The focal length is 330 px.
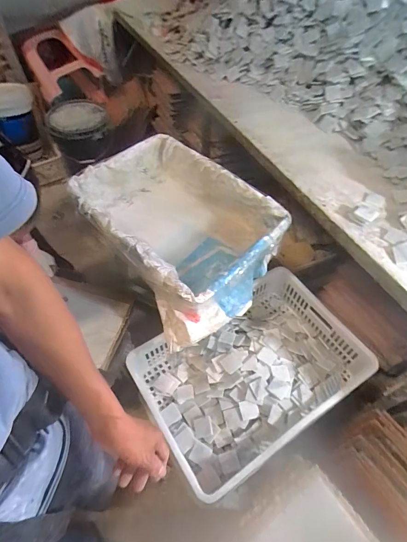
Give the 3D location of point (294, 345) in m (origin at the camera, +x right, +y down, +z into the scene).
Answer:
(0.273, 0.224, 0.984)

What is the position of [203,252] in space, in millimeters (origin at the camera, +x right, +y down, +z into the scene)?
(-1, -56, 1017)

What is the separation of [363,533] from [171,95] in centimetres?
152.7

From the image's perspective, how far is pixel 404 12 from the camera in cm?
84.3

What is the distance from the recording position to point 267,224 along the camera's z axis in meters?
0.984

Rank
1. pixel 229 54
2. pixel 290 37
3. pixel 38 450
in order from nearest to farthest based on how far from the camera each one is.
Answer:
pixel 38 450 → pixel 290 37 → pixel 229 54

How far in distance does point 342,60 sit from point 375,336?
0.859 meters

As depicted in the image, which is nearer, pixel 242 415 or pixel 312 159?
pixel 242 415

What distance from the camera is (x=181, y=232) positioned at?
1075mm

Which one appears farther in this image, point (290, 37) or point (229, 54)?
point (229, 54)

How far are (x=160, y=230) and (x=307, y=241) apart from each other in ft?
1.868

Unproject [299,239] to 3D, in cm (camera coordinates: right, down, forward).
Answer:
(37.2, -12.2, 126.7)

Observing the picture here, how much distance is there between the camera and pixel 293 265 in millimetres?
1405

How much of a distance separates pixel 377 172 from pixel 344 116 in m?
0.197

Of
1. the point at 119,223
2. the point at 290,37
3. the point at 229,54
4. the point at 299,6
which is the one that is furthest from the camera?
the point at 119,223

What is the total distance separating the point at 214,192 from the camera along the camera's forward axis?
105.0 centimetres

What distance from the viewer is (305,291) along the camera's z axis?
1007mm

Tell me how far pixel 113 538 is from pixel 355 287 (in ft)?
3.560

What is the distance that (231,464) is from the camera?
0.804 meters

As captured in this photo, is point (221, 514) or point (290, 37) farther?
point (221, 514)

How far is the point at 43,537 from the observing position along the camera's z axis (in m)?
0.374

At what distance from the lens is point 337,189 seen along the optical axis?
91.5 centimetres

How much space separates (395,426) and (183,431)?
0.543 m
